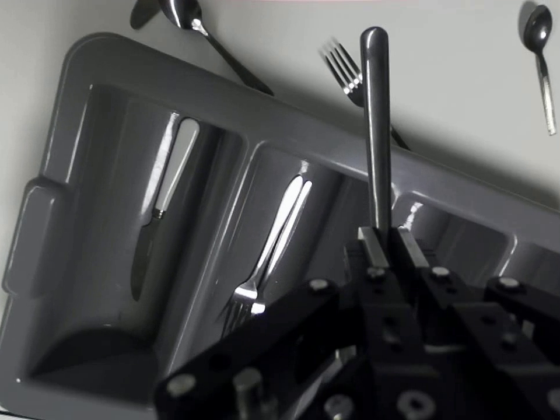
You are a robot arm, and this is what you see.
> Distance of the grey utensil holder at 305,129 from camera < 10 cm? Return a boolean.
false
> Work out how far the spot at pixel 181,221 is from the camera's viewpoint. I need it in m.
0.415 m
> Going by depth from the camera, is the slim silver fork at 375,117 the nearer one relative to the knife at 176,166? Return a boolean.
true
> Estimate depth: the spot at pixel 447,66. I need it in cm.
39.2 cm
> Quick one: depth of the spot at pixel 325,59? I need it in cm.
38.5 cm
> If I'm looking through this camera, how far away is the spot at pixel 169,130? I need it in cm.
38.3 cm
